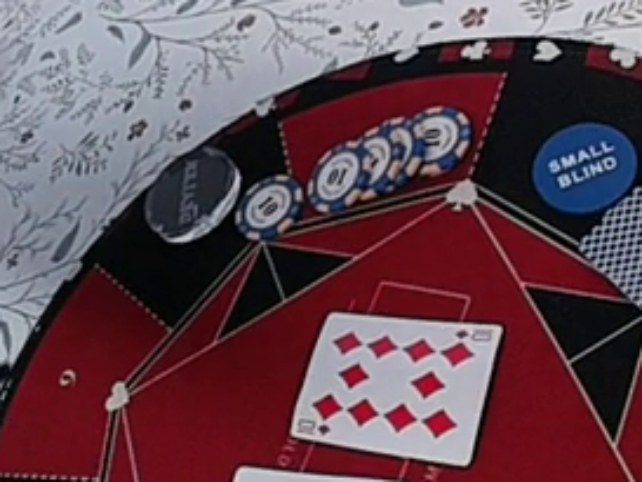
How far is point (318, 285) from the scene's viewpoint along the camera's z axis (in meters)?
0.38

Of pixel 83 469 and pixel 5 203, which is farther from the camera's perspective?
pixel 5 203

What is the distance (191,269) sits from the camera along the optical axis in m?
0.43

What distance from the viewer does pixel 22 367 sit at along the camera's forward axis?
45.1cm

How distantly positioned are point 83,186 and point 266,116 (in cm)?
14.4

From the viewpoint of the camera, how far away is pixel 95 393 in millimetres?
412

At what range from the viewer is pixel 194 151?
1.549ft

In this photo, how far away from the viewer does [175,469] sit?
1.189ft

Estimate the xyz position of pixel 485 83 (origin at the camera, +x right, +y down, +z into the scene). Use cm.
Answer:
(8.5, -8.1, 40.3)

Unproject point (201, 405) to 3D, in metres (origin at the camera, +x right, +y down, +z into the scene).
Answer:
(-0.057, 0.079, 0.376)

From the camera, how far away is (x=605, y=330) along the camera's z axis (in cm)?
30.5

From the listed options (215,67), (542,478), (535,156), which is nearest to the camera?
(542,478)

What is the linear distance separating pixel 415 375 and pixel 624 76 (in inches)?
6.89

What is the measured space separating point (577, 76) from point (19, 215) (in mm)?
383

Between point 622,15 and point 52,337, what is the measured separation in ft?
1.20

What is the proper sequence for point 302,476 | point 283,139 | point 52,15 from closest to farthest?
point 302,476
point 283,139
point 52,15

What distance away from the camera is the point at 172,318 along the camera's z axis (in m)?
0.42

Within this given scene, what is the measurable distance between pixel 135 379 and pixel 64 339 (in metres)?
0.07

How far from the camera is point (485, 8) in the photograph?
17.19 inches

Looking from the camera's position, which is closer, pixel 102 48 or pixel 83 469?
pixel 83 469

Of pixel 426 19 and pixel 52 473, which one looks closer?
pixel 52 473

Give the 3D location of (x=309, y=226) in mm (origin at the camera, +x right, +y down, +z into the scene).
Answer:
(-6, -7, 407)

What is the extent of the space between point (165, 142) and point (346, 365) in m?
0.23
